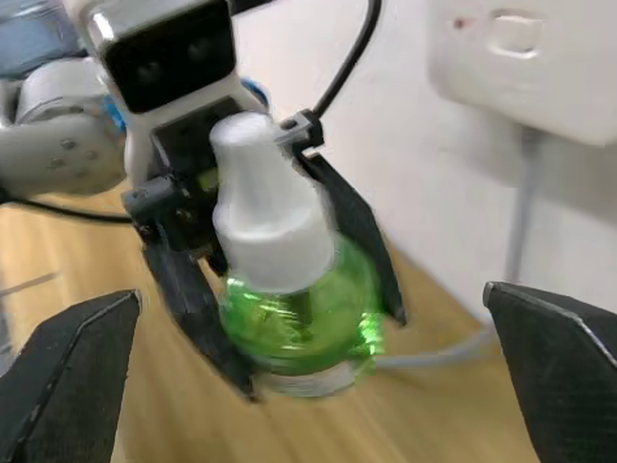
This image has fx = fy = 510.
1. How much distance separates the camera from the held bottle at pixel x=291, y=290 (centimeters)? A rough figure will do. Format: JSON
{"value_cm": 14}
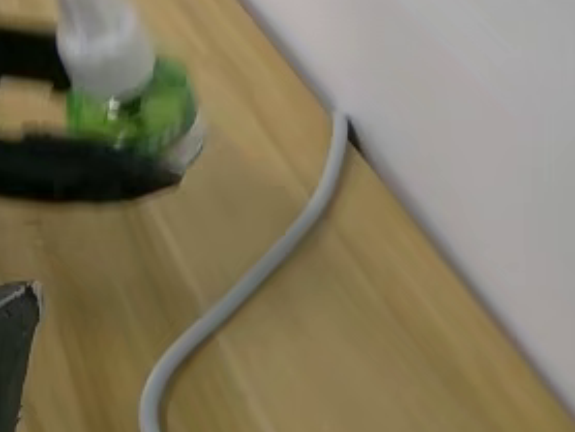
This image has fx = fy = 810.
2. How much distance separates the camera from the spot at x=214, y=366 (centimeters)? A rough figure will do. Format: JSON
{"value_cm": 33}
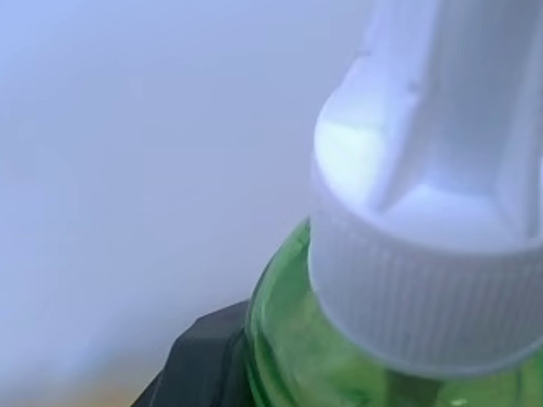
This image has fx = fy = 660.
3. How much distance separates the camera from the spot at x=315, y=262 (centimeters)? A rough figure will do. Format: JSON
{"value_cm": 6}
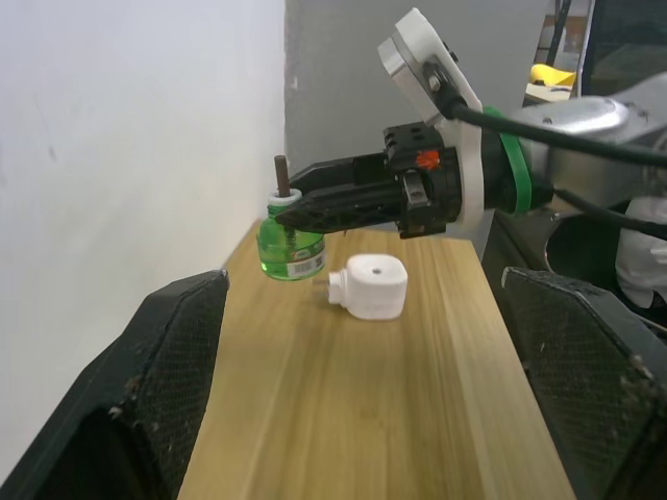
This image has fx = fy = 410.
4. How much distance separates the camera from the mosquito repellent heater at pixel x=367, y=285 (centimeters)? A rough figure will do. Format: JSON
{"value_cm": 37}
